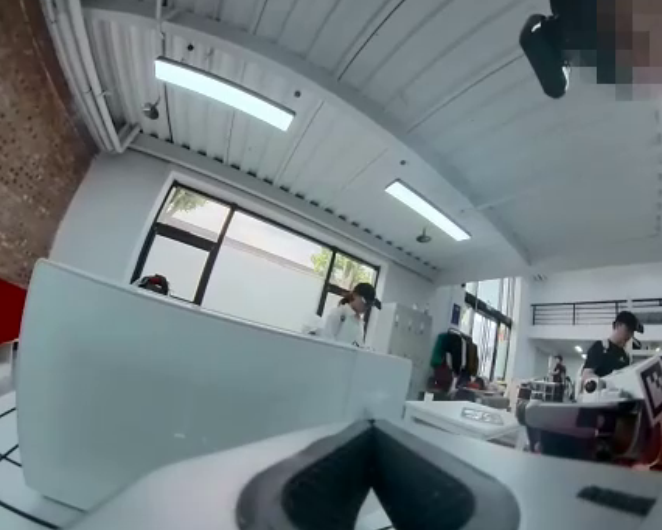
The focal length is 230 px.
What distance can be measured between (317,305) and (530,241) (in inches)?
125.43

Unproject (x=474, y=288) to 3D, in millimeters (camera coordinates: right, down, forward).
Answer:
(3151, 436, 4558)

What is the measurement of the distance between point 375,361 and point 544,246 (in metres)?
3.62

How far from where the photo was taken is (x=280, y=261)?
342.9cm

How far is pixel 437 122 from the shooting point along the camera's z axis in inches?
66.90

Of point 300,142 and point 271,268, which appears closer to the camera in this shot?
point 300,142

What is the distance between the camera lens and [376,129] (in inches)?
68.81

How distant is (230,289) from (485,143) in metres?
3.26

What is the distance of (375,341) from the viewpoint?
11.052 feet

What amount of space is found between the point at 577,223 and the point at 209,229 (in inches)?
181.49

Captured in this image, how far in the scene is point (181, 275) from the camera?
285.5 centimetres

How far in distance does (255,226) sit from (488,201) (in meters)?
2.99

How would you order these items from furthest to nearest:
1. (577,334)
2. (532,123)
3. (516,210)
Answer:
1. (577,334)
2. (516,210)
3. (532,123)

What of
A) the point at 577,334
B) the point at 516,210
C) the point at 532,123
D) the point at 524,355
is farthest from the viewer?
the point at 524,355

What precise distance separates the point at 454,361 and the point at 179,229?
4.83 m

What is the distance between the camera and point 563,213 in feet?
6.18

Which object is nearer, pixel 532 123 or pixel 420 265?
pixel 532 123

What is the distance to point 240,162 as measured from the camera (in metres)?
2.95

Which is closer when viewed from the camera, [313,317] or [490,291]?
[313,317]

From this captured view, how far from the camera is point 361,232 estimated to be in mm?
3717

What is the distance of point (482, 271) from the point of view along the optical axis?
11.085 feet

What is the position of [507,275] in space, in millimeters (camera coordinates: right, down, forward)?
(2686, 81, 3004)

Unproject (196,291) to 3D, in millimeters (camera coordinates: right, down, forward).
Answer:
(-1740, 293, 2889)
